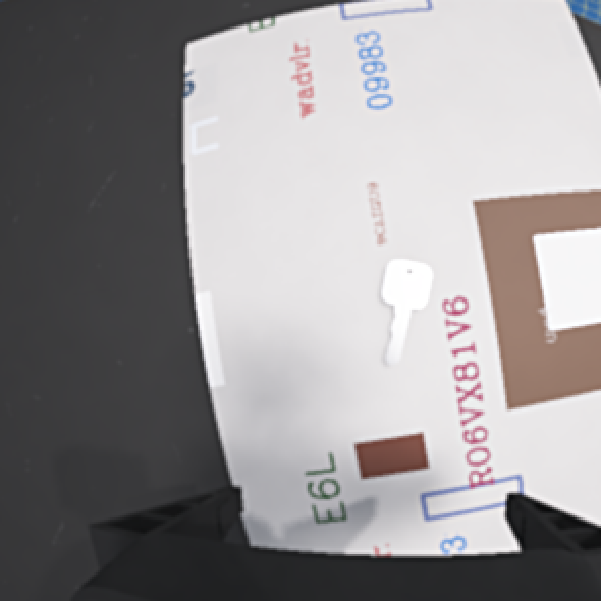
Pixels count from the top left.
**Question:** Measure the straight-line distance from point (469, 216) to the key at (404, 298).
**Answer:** 59 mm

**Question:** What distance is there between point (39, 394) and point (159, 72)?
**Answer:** 244 mm

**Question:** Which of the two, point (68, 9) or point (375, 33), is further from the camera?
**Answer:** Point (68, 9)

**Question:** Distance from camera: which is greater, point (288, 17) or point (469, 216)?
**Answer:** Point (288, 17)

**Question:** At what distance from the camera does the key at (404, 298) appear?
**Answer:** 217 mm

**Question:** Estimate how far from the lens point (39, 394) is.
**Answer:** 277 mm

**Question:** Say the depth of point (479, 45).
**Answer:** 221 mm

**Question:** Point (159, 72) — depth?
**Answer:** 270 mm

